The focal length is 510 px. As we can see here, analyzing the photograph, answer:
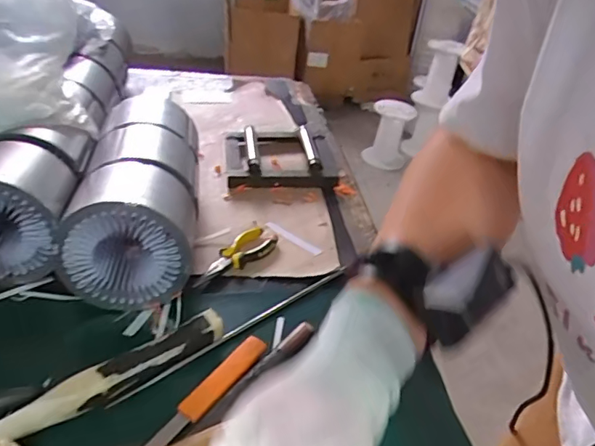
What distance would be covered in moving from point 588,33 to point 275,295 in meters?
0.524

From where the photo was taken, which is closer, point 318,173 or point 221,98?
point 318,173

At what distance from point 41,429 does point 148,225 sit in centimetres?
23.4

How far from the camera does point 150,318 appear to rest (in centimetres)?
64.7

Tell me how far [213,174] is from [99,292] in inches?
16.44

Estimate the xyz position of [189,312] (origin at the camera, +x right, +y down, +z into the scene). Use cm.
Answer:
(-14.3, 11.9, 67.3)

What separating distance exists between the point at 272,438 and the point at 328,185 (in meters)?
0.773

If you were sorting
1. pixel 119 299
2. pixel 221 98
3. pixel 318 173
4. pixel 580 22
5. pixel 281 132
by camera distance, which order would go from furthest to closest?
pixel 221 98, pixel 281 132, pixel 318 173, pixel 119 299, pixel 580 22

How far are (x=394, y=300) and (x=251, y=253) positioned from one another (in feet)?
1.590

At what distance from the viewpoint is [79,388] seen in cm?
51.8

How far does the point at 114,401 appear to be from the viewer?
0.532 m

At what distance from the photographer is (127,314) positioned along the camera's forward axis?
2.124ft

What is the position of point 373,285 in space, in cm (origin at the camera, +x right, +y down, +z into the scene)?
(4.5, 3.7, 30.1)

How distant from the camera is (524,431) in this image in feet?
1.704

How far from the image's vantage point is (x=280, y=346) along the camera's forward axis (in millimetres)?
601

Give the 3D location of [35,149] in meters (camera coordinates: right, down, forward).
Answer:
(-0.362, -0.101, 0.699)

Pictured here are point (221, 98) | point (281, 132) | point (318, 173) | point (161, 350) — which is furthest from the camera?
point (221, 98)

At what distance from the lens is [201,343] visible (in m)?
0.597

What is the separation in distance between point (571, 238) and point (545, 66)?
89 millimetres

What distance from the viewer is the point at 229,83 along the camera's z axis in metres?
1.440

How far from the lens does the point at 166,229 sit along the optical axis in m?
0.599

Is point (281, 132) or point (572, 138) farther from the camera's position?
point (281, 132)
